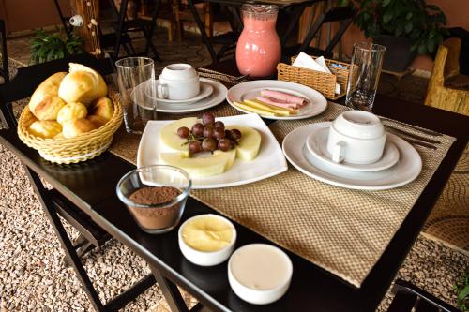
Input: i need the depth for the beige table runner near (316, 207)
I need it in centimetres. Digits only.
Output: 81
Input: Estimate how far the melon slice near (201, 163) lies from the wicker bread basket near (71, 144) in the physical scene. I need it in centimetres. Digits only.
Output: 20
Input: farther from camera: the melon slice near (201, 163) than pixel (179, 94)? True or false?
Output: false
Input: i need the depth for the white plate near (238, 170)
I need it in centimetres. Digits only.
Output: 88
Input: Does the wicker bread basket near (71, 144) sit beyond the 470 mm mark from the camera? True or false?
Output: true
